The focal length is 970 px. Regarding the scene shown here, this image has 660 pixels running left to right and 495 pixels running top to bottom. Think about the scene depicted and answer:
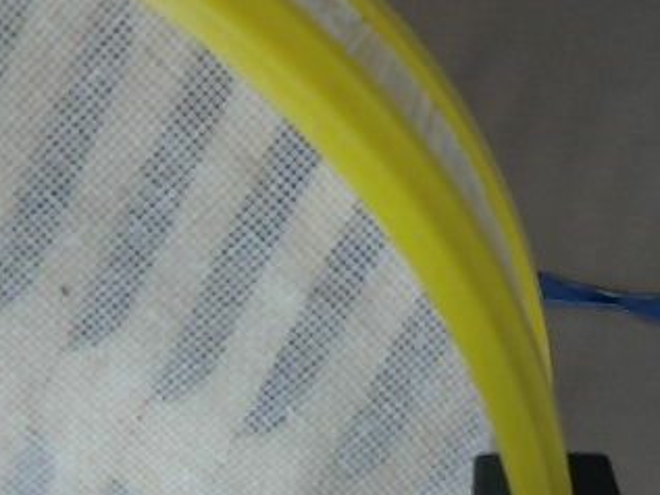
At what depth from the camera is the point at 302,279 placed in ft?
0.493

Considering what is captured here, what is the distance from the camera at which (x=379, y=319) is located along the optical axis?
14.8 cm

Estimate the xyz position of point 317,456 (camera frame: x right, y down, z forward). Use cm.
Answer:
(-0.2, 3.3, 16.1)

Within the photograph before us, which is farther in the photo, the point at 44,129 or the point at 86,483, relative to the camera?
the point at 86,483

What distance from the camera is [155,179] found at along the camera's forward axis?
151 mm

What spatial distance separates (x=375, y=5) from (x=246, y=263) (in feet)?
0.144

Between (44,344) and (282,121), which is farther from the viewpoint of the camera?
(44,344)

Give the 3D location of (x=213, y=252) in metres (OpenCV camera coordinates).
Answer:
(-0.018, 0.001, 0.153)

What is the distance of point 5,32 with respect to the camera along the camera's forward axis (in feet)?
0.480

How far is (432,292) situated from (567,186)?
160 millimetres

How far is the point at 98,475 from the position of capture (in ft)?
0.564

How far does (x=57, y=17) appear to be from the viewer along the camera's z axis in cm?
14.3

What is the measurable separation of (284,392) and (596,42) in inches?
5.56

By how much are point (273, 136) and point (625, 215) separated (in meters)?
0.149

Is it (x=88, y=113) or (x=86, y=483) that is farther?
(x=86, y=483)

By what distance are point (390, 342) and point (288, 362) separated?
0.017 m

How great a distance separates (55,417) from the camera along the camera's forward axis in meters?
0.170

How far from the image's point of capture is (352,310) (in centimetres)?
15.0

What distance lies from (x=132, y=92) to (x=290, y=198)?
0.091 feet

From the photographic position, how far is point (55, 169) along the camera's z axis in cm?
15.4

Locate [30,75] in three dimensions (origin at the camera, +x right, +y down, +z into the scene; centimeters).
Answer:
(-4.4, -2.5, 14.8)
